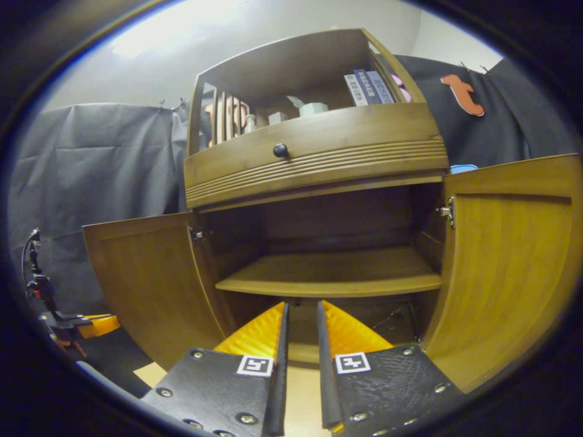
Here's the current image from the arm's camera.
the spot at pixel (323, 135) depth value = 0.31 m
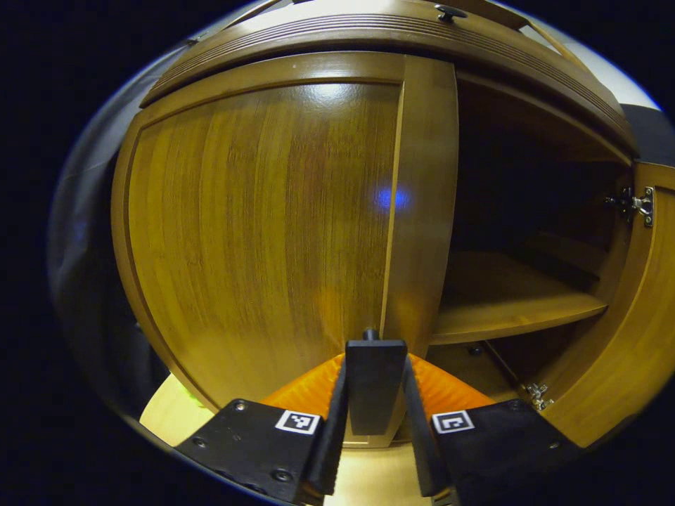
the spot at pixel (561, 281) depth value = 0.20 m
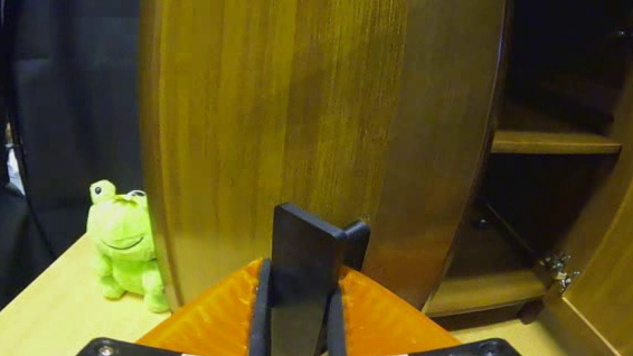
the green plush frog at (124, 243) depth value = 0.44 m
